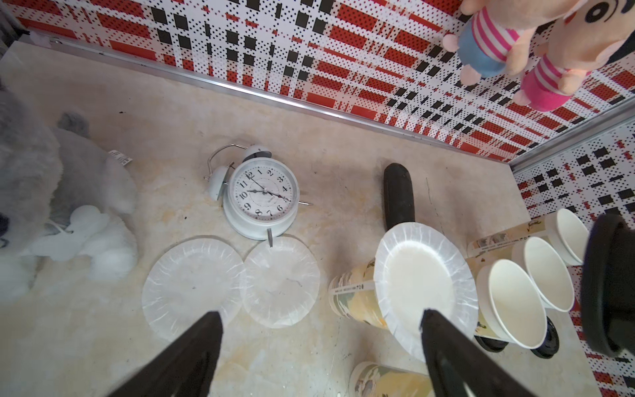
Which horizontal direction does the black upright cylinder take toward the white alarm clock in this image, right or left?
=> left
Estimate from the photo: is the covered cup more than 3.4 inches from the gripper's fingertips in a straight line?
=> yes
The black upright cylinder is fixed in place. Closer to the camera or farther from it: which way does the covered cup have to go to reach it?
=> farther
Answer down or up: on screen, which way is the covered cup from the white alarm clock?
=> down
